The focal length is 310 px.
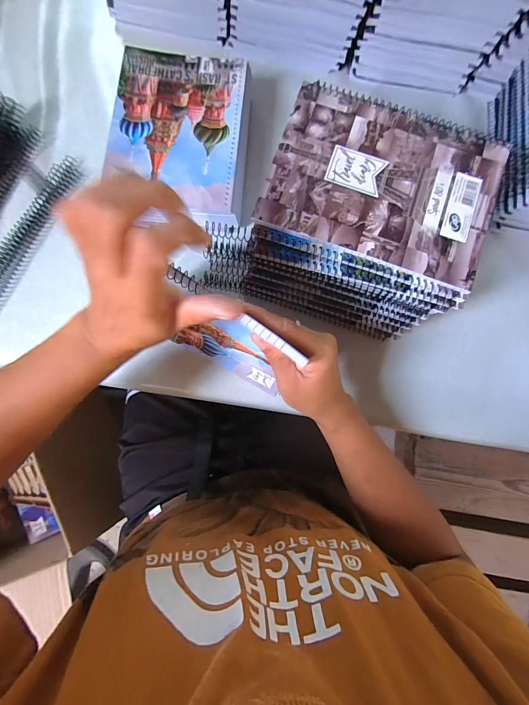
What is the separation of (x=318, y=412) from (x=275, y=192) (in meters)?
0.20

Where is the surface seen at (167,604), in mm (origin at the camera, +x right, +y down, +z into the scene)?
(-63, 163, 199)

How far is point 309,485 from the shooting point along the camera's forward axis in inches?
16.99

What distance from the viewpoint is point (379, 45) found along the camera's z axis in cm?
39.5

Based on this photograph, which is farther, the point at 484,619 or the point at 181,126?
the point at 181,126

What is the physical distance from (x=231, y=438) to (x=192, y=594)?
26.3cm

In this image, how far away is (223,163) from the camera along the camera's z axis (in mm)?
353

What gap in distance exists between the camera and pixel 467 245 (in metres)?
0.27

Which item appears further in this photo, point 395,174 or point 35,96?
point 35,96

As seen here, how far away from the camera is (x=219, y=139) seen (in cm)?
35.6

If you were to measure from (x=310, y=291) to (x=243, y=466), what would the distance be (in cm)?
27.1

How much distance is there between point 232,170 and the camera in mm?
351

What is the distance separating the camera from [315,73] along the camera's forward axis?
0.43m

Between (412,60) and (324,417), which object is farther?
(412,60)

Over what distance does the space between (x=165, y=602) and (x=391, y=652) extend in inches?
5.56

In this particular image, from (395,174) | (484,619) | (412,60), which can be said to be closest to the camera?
(484,619)

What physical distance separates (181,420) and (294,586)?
12.57 inches

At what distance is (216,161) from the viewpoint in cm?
35.3

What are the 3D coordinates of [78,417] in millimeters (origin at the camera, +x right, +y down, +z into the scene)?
(-324, 113, 537)

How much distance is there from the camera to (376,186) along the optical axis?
0.27 m

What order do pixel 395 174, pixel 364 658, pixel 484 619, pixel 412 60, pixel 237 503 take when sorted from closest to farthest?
pixel 364 658, pixel 484 619, pixel 395 174, pixel 237 503, pixel 412 60

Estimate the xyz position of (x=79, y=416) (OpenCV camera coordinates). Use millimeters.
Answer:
(-323, 112, 540)
